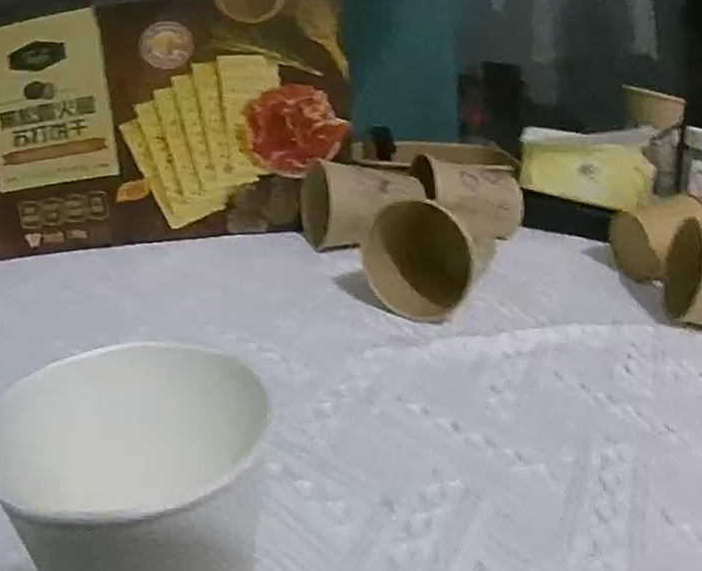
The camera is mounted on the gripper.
- distance from the point at (374,304) to the white paper cup at (135,512): 302 millimetres
- the white tablecloth at (541,477) distance from lens: 245 millimetres
- est. distance the white tablecloth at (541,477) to the point at (446,230): 173 millimetres
- distance camera to the white paper cup at (135,512): 106 millimetres
- depth of the point at (446,230): 376 millimetres
- the point at (513,22)/the point at (130,191) closer to camera: The point at (130,191)
